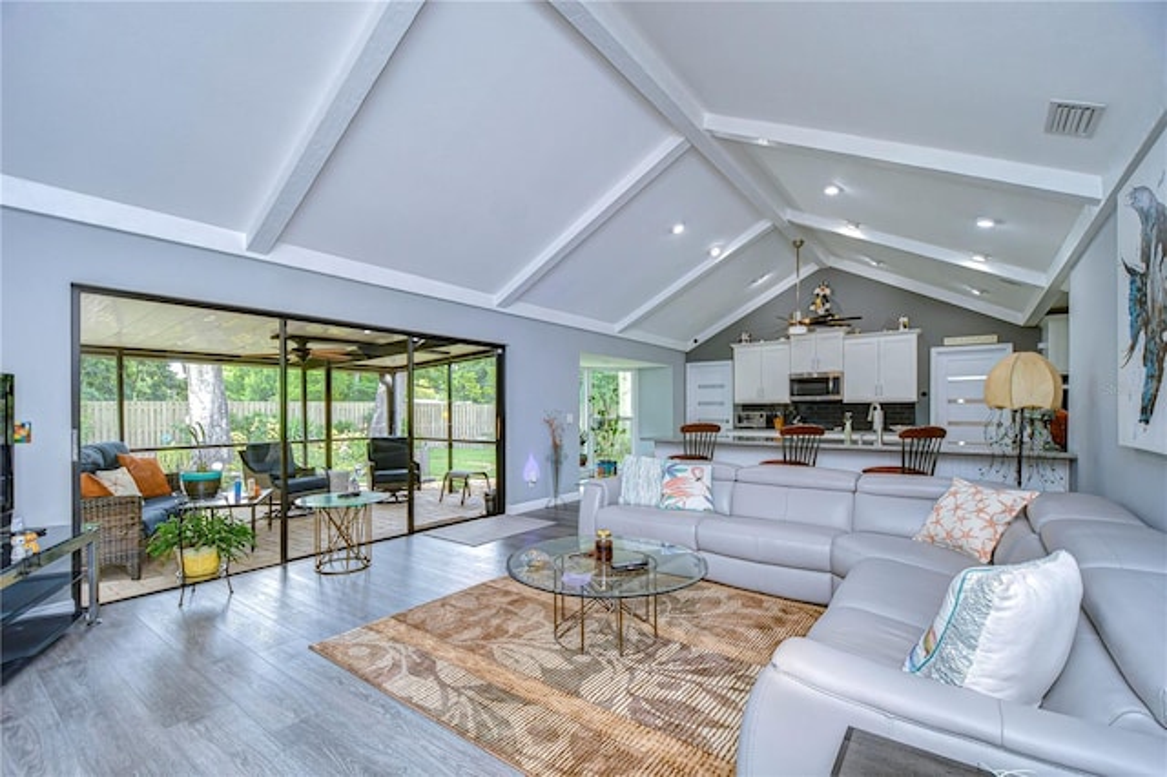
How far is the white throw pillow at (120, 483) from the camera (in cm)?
400.4
